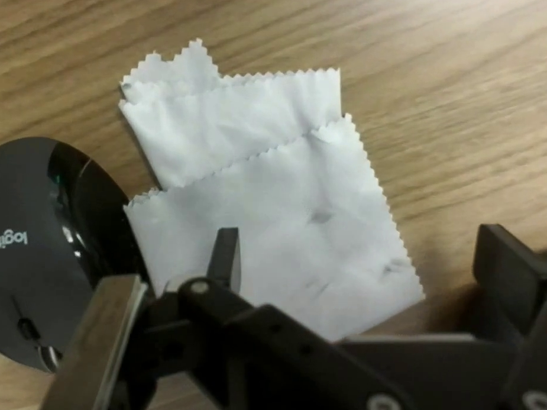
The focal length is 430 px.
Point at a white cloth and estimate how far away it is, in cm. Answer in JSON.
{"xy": [269, 186], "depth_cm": 19.3}
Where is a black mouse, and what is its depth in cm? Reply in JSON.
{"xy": [15, 244], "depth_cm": 15.8}
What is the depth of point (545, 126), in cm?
18.7
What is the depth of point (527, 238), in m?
0.196
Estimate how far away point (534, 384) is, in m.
0.073
